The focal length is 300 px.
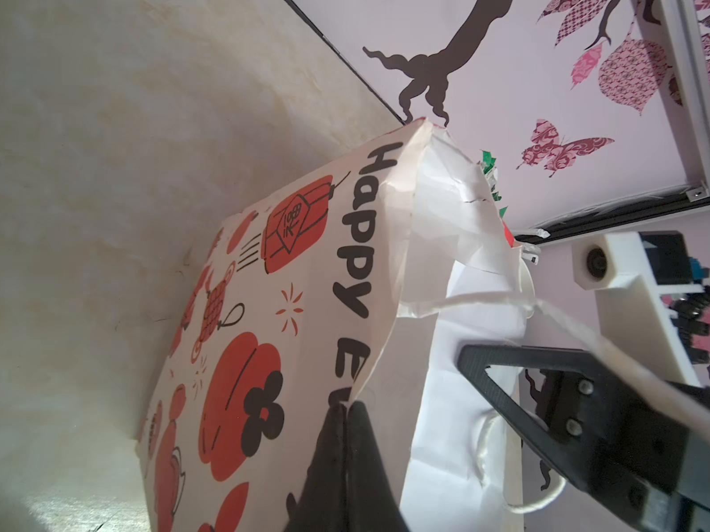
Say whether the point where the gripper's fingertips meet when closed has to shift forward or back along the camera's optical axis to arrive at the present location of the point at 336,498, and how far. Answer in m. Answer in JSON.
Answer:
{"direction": "back", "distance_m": 0.035}

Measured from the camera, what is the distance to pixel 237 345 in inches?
5.83

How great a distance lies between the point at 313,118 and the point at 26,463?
488 mm

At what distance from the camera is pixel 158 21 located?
341 millimetres

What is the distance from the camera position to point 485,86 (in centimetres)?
62.6

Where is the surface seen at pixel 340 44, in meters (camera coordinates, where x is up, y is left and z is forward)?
(0.418, 0.030, 0.586)

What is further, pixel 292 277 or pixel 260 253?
pixel 260 253

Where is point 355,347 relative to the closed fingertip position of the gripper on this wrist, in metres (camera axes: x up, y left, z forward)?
(0.022, -0.004, 0.004)

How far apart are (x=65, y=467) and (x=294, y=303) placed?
10.55 inches

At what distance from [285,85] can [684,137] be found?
2.750 feet

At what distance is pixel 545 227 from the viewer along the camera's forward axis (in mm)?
991

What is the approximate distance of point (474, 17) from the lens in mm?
523

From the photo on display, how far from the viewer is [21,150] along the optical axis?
24.3cm

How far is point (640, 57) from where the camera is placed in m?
0.54

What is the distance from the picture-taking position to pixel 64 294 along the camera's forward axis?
0.814ft

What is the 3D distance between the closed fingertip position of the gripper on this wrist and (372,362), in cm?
2.1

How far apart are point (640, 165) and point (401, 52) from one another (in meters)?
0.64

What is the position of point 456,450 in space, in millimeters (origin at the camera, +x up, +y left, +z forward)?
(-100, -58, 179)

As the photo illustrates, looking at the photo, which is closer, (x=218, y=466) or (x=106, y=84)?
(x=218, y=466)

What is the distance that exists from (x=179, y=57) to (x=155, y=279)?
0.26m

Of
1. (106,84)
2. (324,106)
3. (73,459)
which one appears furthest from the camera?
(324,106)

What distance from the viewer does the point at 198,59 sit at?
367mm

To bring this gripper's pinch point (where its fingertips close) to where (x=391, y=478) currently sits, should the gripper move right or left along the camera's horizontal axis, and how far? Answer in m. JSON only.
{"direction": "right", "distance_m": 0.023}

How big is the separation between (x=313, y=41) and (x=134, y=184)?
1.310 feet

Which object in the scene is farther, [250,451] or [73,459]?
[73,459]

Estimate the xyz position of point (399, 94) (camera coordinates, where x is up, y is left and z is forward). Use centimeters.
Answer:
(36.3, -9.8, 66.5)

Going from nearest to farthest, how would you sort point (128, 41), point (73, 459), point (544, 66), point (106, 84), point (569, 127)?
point (73, 459)
point (106, 84)
point (128, 41)
point (544, 66)
point (569, 127)
